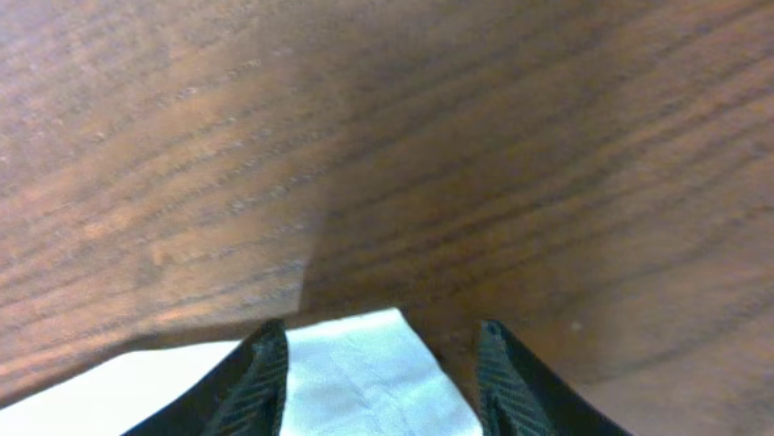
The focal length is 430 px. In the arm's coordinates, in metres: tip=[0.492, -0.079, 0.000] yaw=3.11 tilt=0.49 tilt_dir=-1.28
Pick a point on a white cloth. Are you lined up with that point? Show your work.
White cloth: at (370, 389)
Spot straight below the gripper: (388, 342)
Error right in the picture ~ -0.005 m
Error up in the picture ~ -0.012 m
Picture right, in the arm's axes = (cos(yaw), sin(yaw)) = (cos(3.11), sin(3.11)) = (-1.000, 0.032)
Picture up, in the arm's axes = (-sin(yaw), cos(yaw)) = (-0.032, -1.000)
Move = error right * picture right + error up * picture up = -0.005 * (-1.000, 0.032) + (-0.012) * (-0.032, -1.000) = (0.005, 0.012) m
Goal = tip + move = (0.492, -0.079) + (0.005, 0.012) = (0.497, -0.067) m
Distance to move = sqrt(0.005**2 + 0.012**2) = 0.013 m
Lined up (within 0.02 m)? 0.013 < 0.02, so yes
